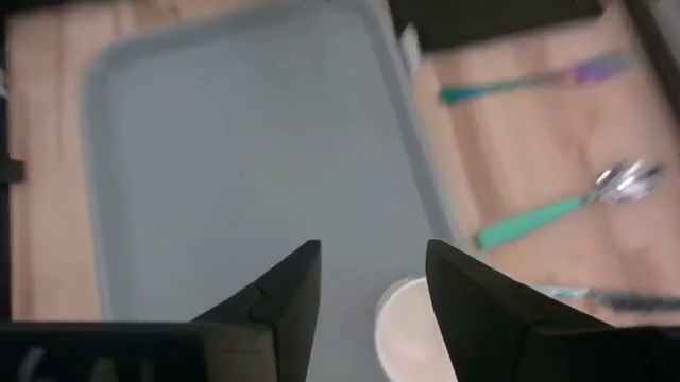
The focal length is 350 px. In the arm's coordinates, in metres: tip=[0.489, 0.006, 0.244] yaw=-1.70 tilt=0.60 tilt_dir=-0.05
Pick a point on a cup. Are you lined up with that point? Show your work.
Cup: at (409, 331)
Spot straight below the gripper: (363, 267)
Offset right in the picture ≈ 0.044 m
Offset up in the picture ≈ -0.062 m
Picture right, in the arm's axes = (cos(yaw), sin(yaw)) = (cos(-1.70), sin(-1.70)) = (-0.129, -0.992)
Picture up, in the arm's axes = (-sin(yaw), cos(yaw)) = (0.992, -0.129)
Move = offset right × picture right + offset up × picture up = 0.044 × (-0.129, -0.992) + (-0.062) × (0.992, -0.129) = (-0.067, -0.036) m
Goal = tip + move = (0.489, 0.006) + (-0.067, -0.036) = (0.422, -0.030) m
Length of the move = √((-0.067)² + (-0.036)²) = 0.076 m
Lined up (within 0.02 m)? 0.076 ≥ 0.02, so no
